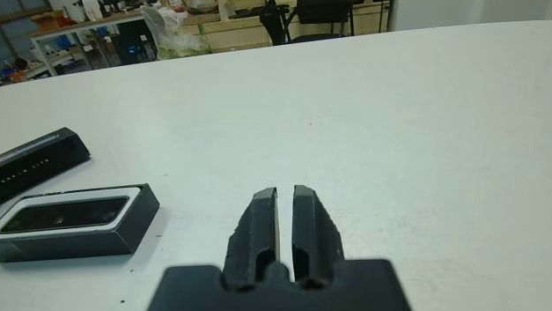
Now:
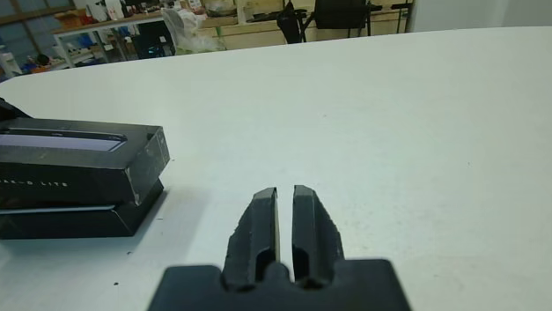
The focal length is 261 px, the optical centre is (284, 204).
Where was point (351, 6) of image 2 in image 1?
[333, 0]
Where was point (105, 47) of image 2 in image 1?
[84, 48]
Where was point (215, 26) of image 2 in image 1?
[197, 24]
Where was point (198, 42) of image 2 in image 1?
[180, 41]
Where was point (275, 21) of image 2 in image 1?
[257, 17]
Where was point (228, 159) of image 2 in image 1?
[220, 171]
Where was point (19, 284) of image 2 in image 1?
[27, 306]
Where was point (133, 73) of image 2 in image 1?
[117, 80]
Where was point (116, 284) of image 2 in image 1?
[122, 301]
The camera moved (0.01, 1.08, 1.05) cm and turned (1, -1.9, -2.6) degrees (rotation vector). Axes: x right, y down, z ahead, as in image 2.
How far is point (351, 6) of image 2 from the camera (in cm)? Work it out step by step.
Same point in image 1: (333, 0)
Lens distortion: small
With the camera's turn undone = (333, 0) rotated by (-1, 1.9, 2.6) degrees = (350, 8)
Parallax in y = 8 - 6 = 2 px, too small to triangulate
Depth by eye ≈ 201.4 cm
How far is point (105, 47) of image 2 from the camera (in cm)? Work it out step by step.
Same point in image 1: (84, 48)
Lens distortion: small
With the camera's turn undone = (84, 48) rotated by (-1, 1.9, 2.6) degrees = (106, 49)
Parallax in y = 49 - 47 = 2 px, too small to triangulate
Depth by eye ≈ 353.1 cm
